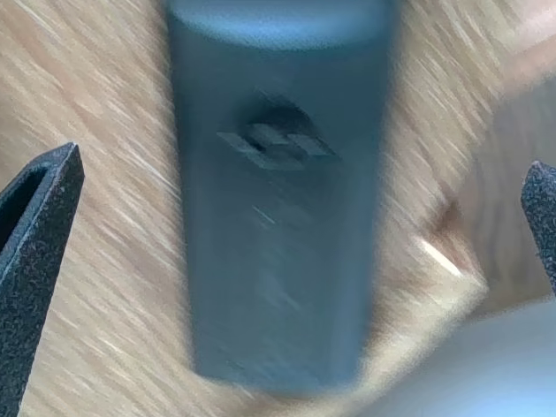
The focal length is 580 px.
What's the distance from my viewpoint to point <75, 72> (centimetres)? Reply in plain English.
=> Looking through the camera, point <75, 72> is about 14.0 centimetres away.
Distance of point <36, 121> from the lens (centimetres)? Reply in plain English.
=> Point <36, 121> sits 14.7 centimetres from the camera.
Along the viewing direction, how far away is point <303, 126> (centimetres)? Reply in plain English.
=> The range from the camera to point <303, 126> is 12.4 centimetres.
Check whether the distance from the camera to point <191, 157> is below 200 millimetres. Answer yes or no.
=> Yes
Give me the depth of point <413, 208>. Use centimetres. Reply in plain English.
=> The estimated depth of point <413, 208> from the camera is 15.3 centimetres.
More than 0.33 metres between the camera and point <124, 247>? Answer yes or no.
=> No
